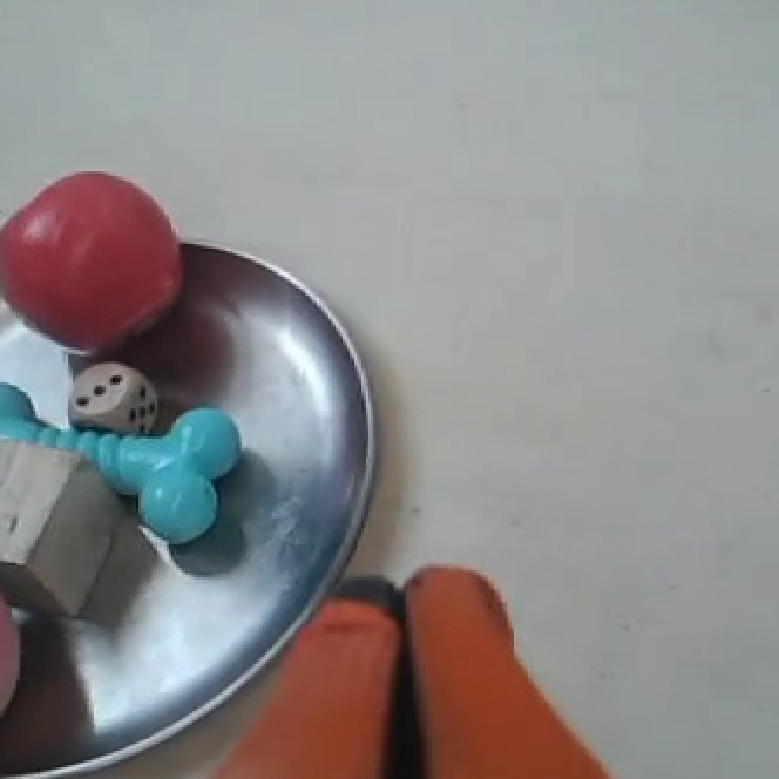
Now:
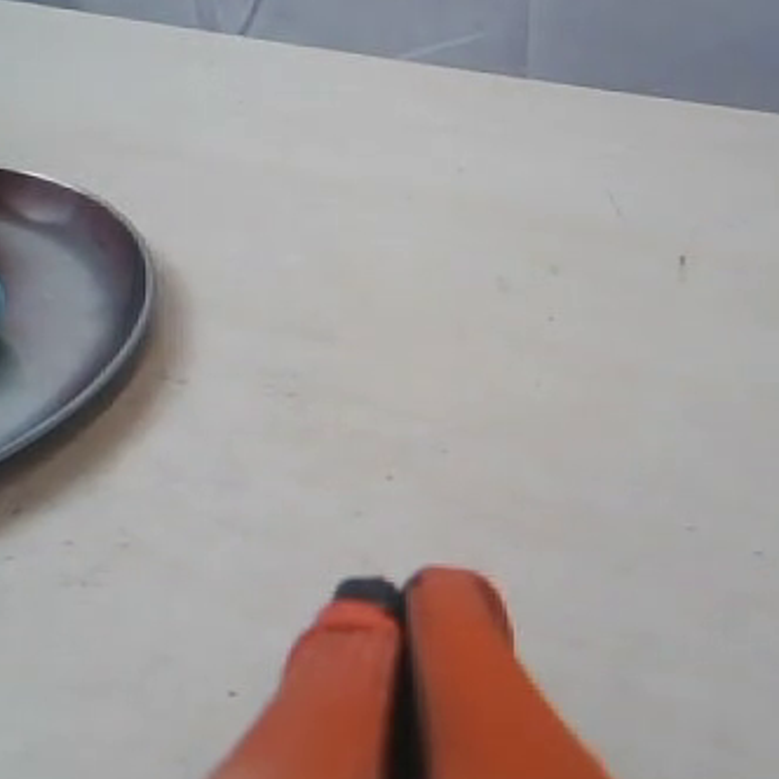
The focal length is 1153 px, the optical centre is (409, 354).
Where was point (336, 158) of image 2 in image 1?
[519, 159]
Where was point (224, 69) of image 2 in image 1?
[383, 26]
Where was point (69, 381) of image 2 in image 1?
[315, 525]
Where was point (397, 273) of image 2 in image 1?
[602, 334]
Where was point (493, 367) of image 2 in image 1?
[713, 464]
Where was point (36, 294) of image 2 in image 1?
[263, 404]
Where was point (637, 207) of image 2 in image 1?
out of view
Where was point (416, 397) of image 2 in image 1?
[639, 514]
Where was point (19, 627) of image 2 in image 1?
out of view
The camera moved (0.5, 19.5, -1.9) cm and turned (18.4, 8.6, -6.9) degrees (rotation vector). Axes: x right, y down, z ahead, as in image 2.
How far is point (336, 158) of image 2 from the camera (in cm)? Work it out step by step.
In image 1: (519, 159)
Lens distortion: small
Without the rotation = (519, 159) rotated by (-18.4, -8.6, 6.9) degrees = (344, 536)
Disparity in y = 536 - 158 = 378 px
Pixels from centre = 536 - 354 = 182 px
Depth = (focal length · move down - pixels from centre · move ahead) / disparity = (1153 · 19.5 - 182 · (-1.9)) / 378 = (22483.5 - (-345.8)) / 378 = 22829.3 / 378 = 60.4 cm
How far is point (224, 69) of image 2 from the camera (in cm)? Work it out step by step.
In image 1: (383, 26)
Lens distortion: small
Without the rotation = (383, 26) rotated by (-18.4, -8.6, 6.9) degrees = (228, 392)
Disparity in y = 392 - 69 = 323 px
Pixels from centre = 392 - 354 = 38 px
Depth = (focal length · move down - pixels from centre · move ahead) / disparity = (1153 · 19.5 - 38 · (-1.9)) / 323 = (22483.5 - (-72.2)) / 323 = 22555.7 / 323 = 69.8 cm
